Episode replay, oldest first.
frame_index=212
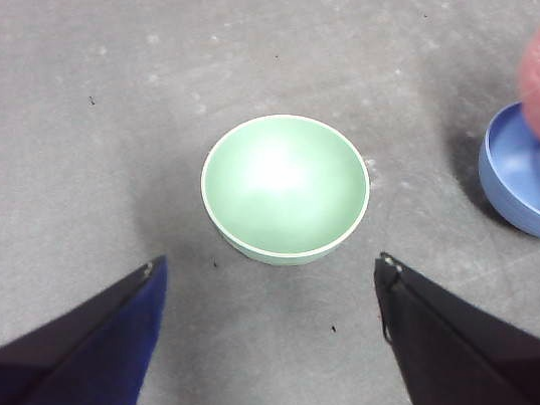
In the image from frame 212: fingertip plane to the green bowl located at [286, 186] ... 33.3 centimetres
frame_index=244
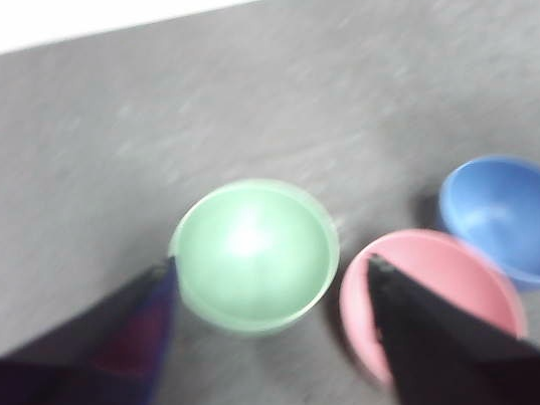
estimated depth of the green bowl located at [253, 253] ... 49.2 centimetres
